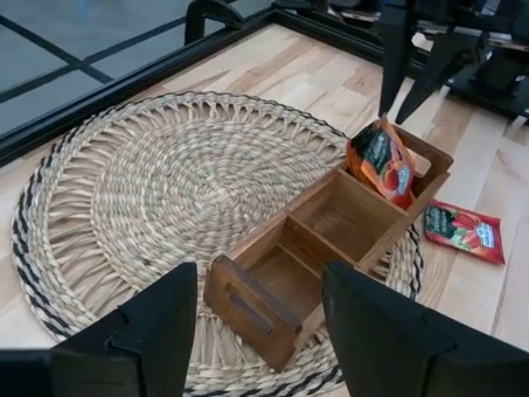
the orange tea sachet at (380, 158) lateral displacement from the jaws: 124 millimeters right
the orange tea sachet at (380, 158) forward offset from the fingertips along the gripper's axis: 235 millimeters
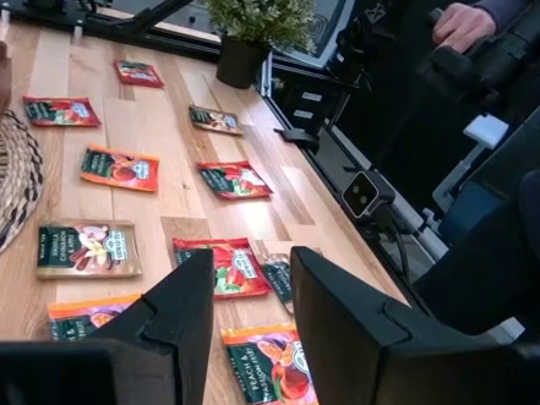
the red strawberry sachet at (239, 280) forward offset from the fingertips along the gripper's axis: 194 millimeters
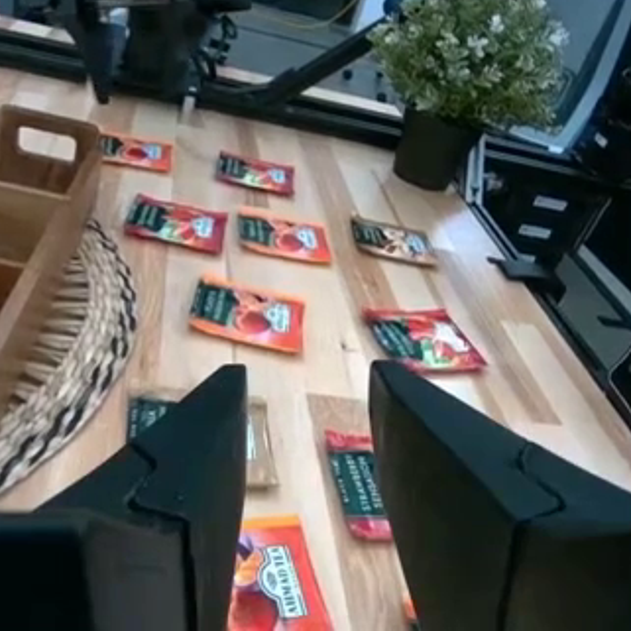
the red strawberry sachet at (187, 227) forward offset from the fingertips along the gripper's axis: 384 millimeters
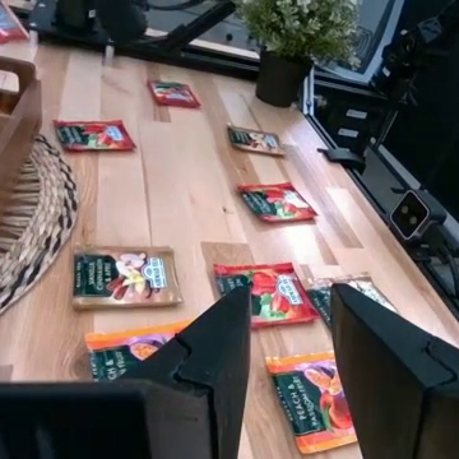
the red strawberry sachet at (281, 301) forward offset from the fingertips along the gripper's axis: 201 millimeters
